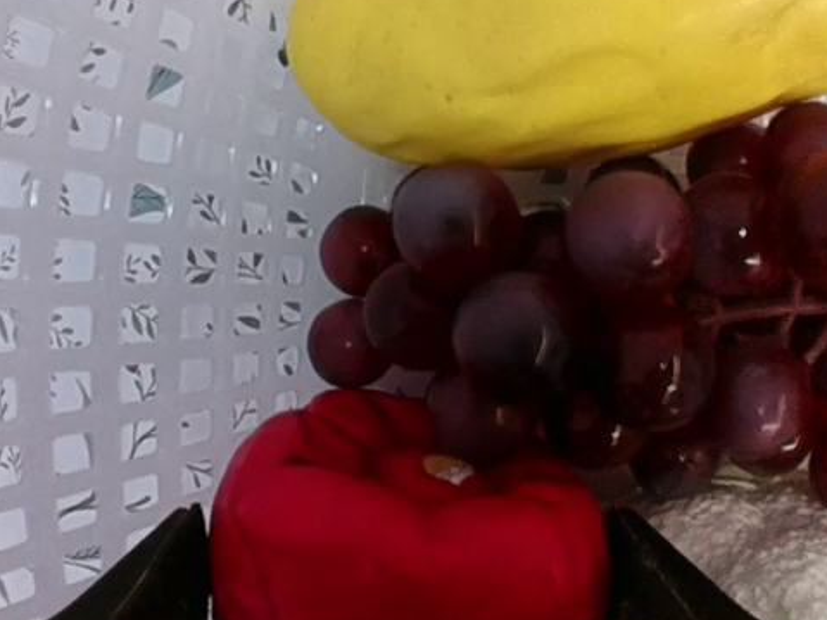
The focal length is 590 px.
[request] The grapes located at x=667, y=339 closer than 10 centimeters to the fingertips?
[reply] Yes
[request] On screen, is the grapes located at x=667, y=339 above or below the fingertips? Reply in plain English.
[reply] The grapes located at x=667, y=339 appears above the fingertips in the image.
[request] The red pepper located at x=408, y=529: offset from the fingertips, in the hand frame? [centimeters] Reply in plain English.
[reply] 0.1 centimeters right, 1.8 centimeters up and 1.0 centimeters back from the fingertips.
